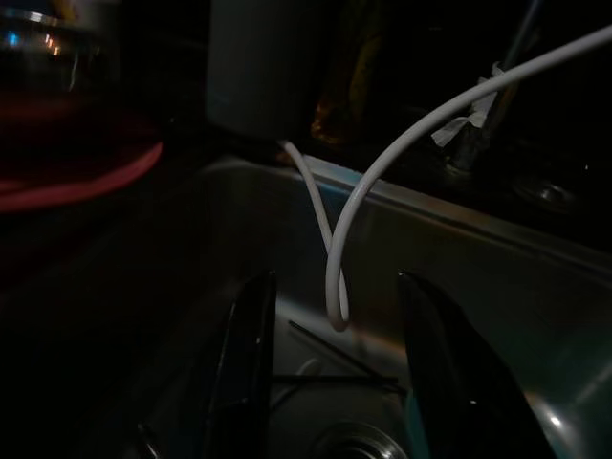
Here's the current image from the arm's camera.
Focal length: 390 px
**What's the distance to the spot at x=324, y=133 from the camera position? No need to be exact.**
444 mm

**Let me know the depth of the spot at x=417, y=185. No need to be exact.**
416 mm

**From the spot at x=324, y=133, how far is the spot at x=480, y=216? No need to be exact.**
194 mm

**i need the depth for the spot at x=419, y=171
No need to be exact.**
431 mm

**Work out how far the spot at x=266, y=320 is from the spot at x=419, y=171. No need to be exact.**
379 mm

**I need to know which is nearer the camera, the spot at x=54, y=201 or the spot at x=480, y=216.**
The spot at x=54, y=201

